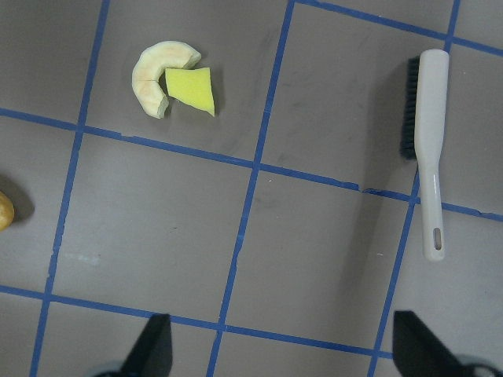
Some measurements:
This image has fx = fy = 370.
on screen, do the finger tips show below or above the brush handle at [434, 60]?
Below.
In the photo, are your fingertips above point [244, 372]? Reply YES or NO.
YES.
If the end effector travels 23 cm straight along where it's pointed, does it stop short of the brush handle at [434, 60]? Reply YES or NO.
YES.
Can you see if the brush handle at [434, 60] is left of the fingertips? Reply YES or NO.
NO.
